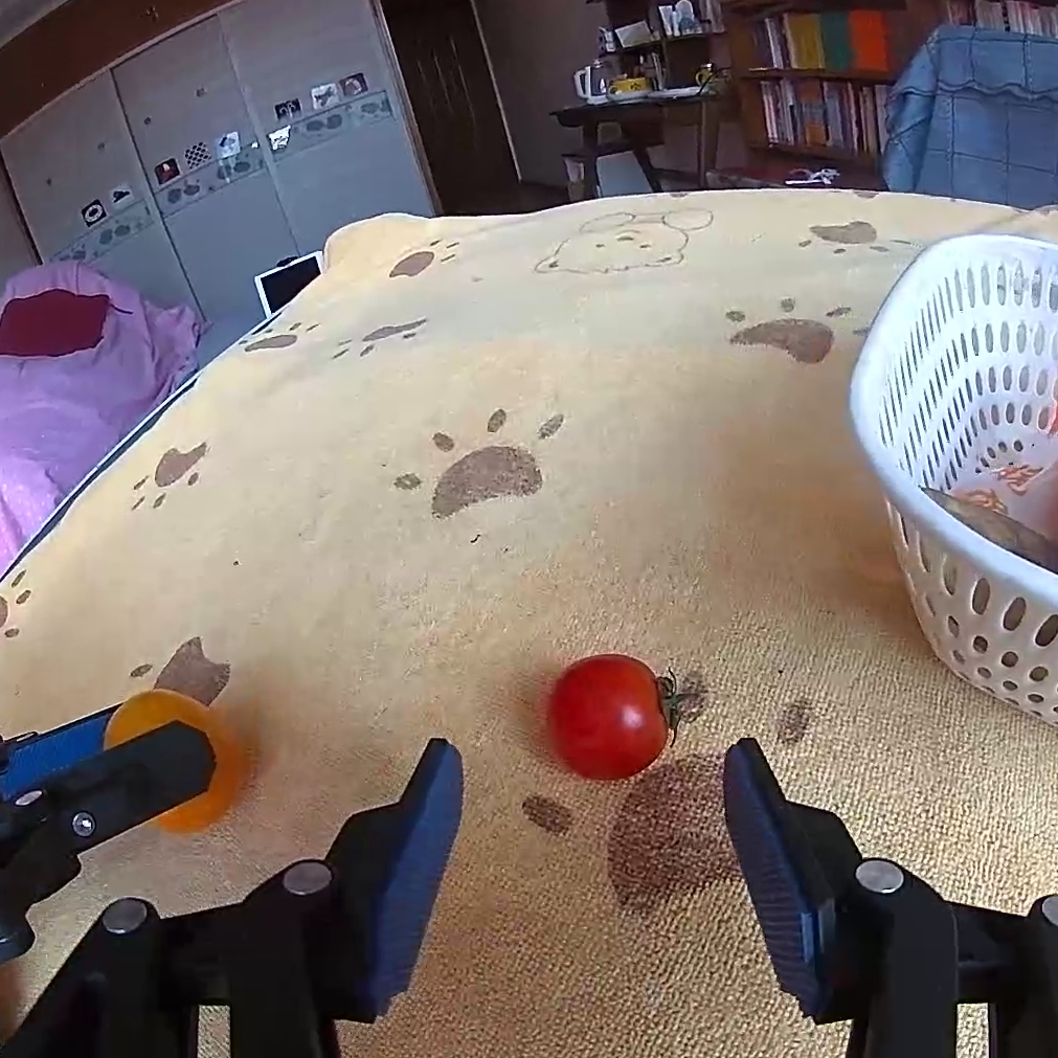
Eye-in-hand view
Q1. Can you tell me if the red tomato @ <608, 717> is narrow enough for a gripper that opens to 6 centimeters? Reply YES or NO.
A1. YES

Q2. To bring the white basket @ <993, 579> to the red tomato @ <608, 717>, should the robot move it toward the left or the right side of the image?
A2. left

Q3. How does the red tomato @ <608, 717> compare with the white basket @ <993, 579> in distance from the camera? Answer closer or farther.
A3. farther

